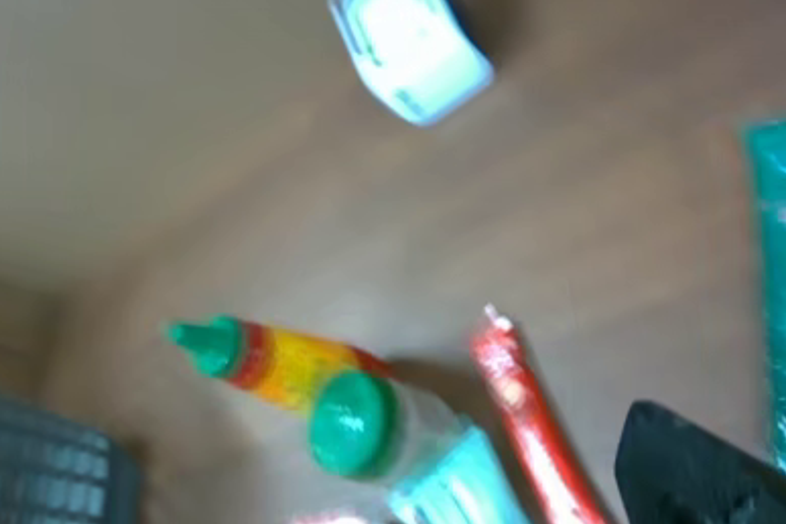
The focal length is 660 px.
Measured across, the green-lidded jar near 384,427 comes to 0.06m.
The camera's distance to the green-lidded jar near 384,427 comes out to 0.39m.
The estimated length of the green-lidded jar near 384,427 is 0.08m.
